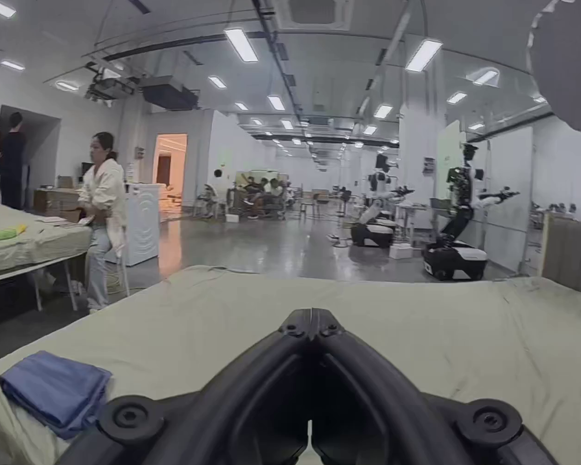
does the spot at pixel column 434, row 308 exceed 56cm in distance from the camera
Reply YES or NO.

YES.

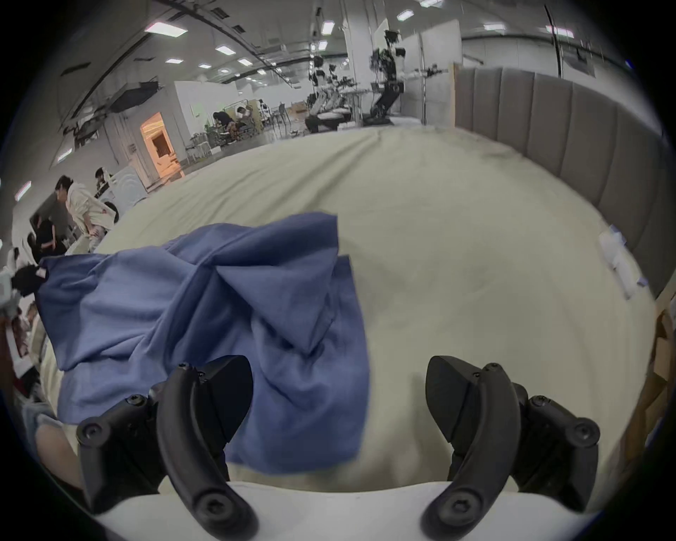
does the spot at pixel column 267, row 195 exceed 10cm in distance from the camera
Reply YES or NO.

YES.

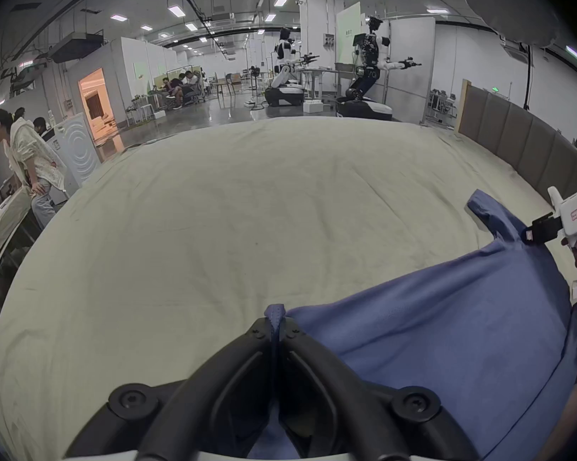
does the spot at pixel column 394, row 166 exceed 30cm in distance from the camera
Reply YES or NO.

YES.

